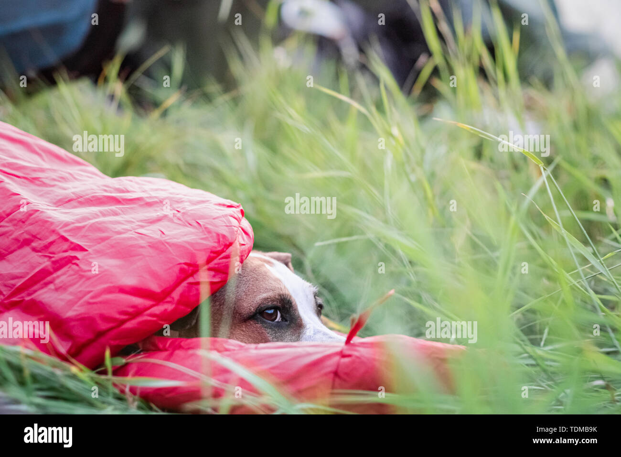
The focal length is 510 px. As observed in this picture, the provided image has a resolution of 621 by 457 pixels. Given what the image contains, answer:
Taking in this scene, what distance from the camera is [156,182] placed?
223cm

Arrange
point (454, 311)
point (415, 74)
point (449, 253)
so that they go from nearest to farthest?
point (454, 311), point (449, 253), point (415, 74)

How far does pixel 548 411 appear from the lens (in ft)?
5.50

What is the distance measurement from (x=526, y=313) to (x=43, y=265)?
195 centimetres

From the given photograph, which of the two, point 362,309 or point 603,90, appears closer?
point 362,309

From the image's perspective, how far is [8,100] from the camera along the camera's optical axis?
367 cm

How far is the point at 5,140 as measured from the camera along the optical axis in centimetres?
217

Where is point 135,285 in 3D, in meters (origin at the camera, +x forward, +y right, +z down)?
(1.66, -0.57, 0.18)

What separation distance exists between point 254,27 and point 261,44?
1.05 ft

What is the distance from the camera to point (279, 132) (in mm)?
3834

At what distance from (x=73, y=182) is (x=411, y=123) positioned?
6.23 feet

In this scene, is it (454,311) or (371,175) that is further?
(371,175)

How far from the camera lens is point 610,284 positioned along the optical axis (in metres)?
2.04

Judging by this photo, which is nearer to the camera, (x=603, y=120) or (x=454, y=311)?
(x=454, y=311)

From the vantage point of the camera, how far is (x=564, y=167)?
113 inches

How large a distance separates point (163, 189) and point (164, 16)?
3.10 m

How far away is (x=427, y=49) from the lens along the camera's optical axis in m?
5.05

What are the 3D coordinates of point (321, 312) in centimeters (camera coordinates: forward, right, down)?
(261, 6, 43)

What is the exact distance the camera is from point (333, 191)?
9.86 feet

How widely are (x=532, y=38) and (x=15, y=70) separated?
4539 mm

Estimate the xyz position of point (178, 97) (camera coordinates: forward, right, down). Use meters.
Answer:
(4.29, -1.10, -1.09)

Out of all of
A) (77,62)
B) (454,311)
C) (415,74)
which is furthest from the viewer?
(415,74)

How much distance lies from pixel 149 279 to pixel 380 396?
83 cm
